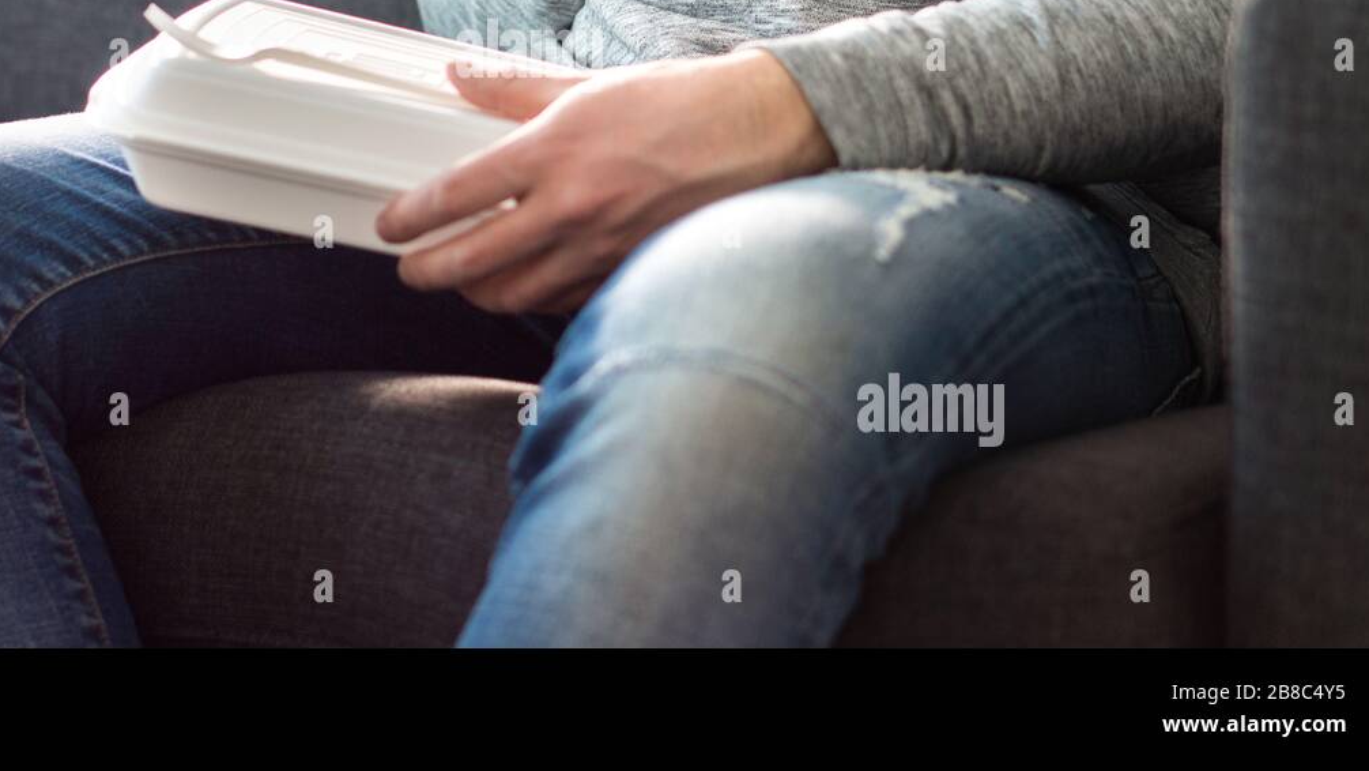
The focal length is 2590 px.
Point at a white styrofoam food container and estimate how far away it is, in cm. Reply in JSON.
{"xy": [293, 115], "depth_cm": 102.2}
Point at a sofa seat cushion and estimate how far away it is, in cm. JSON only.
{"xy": [447, 499], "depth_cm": 104.9}
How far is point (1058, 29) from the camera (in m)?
1.019
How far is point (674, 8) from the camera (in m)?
1.236
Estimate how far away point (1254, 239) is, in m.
0.920
